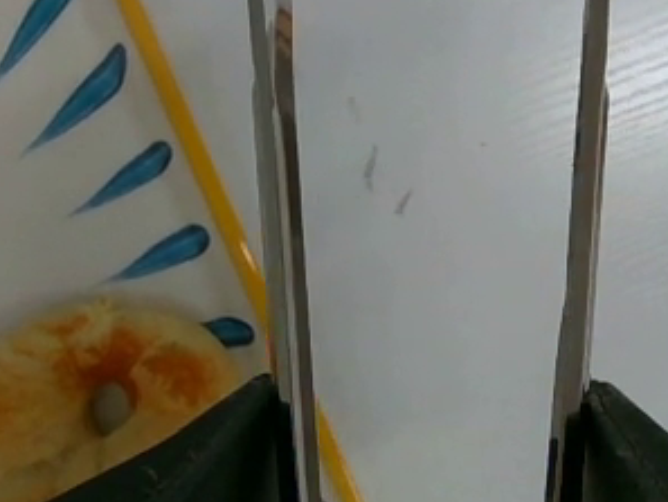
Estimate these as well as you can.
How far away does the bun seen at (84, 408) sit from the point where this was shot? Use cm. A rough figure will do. The estimated depth of the bun seen at (84, 408) from the camera is 33cm.
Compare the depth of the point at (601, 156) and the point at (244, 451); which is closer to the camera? Between the point at (601, 156) and the point at (244, 451), the lens is nearest to the point at (244, 451).
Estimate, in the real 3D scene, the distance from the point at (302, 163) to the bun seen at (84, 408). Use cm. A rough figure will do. Straight-line distance, the point at (302, 163) to the bun seen at (84, 408): 12cm.
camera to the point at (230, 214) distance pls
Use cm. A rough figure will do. The scene depth at the point at (230, 214) is 32cm.
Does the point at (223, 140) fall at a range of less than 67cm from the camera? yes
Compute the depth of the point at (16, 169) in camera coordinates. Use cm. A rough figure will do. In this image, the depth of the point at (16, 169) is roughly 33cm.
